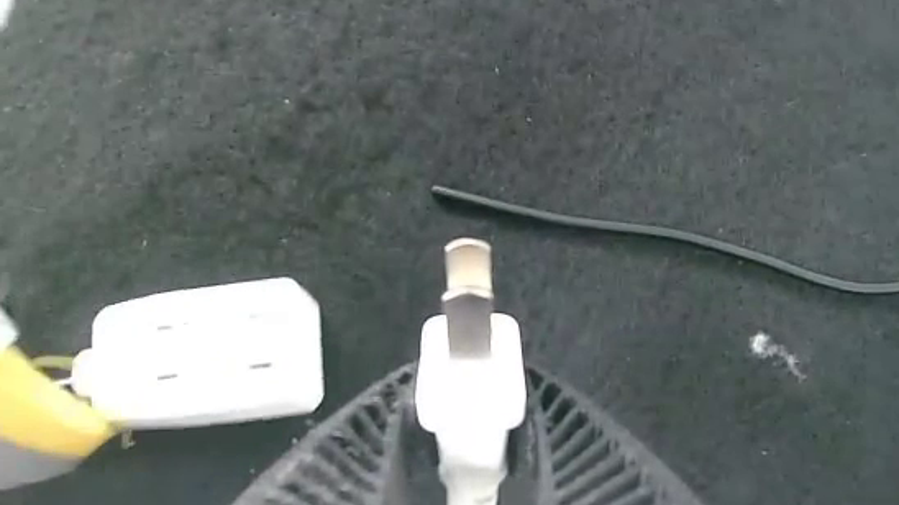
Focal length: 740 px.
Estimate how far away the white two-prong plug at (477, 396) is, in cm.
11.4
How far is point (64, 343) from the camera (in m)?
0.190
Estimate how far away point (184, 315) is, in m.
0.167
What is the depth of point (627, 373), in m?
0.190
